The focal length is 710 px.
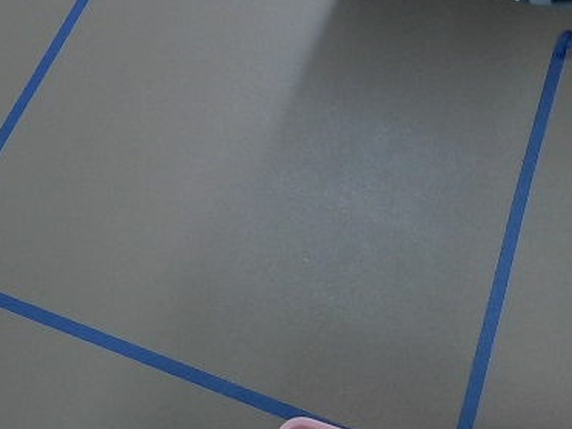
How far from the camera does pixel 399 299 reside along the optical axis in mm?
526

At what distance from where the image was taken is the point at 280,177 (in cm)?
55.8

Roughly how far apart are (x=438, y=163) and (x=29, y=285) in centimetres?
32.7

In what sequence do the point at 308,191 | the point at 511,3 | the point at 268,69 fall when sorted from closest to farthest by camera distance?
1. the point at 308,191
2. the point at 268,69
3. the point at 511,3

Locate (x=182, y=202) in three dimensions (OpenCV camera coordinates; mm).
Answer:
(-80, -10, 544)

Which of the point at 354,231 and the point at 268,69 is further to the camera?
the point at 268,69

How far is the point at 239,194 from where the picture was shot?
21.64 inches

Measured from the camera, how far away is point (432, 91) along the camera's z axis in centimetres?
59.8

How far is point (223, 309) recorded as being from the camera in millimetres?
513

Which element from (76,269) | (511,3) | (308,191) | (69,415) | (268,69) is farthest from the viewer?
(511,3)

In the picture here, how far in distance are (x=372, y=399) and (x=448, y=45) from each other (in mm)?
304

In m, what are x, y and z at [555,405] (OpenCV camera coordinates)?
(0.181, 0.129, 0.505)

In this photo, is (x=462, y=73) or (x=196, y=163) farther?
(x=462, y=73)

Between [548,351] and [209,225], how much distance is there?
10.05 inches

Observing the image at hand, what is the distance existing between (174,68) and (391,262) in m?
0.24

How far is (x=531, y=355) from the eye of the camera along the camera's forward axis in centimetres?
51.7

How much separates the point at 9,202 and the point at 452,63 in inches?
14.86

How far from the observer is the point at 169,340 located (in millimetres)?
501

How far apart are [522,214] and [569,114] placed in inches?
3.97

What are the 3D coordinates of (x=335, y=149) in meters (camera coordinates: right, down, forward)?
(0.039, -0.051, 0.571)

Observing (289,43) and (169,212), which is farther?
(289,43)

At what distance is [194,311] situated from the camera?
1.676ft

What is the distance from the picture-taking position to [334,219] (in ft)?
1.79
